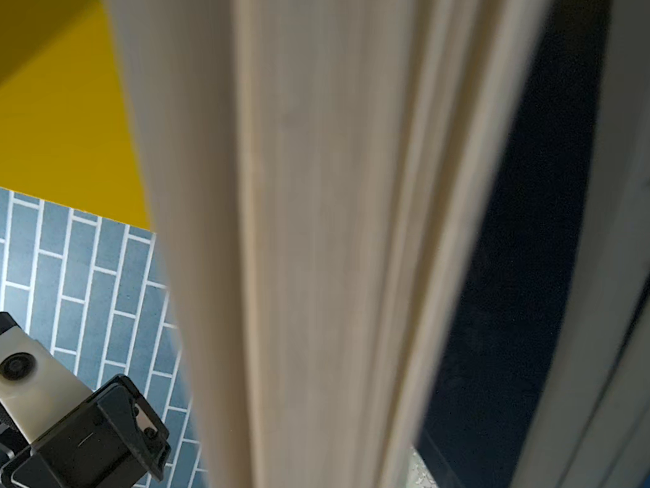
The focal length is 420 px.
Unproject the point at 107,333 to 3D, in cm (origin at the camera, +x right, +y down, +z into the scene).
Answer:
(-36.9, 14.5, 67.1)

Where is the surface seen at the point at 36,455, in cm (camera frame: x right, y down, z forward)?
(-18.2, 12.4, 23.6)

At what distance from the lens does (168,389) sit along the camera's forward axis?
715 mm

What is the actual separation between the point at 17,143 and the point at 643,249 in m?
0.260

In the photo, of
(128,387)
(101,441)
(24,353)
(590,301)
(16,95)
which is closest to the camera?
(590,301)

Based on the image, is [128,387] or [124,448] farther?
[128,387]

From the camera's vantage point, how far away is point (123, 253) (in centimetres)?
64.7

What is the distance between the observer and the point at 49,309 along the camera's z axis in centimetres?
64.2

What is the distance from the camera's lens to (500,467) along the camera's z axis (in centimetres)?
9.4

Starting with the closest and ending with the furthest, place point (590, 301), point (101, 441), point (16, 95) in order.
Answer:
point (590, 301) < point (16, 95) < point (101, 441)

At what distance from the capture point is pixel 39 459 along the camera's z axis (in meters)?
0.236

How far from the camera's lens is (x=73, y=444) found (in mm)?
253

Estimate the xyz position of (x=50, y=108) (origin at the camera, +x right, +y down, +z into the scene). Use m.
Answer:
(-0.141, -0.064, 0.215)

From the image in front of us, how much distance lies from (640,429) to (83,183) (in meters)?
0.250

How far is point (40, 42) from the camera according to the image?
8.25 inches

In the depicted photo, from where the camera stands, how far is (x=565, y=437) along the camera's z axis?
86 millimetres

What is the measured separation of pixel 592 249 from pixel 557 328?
1.7cm

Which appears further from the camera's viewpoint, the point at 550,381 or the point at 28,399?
the point at 28,399

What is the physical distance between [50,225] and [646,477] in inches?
28.38

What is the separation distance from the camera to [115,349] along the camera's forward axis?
67.9cm

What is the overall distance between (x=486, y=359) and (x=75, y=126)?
22.2 centimetres
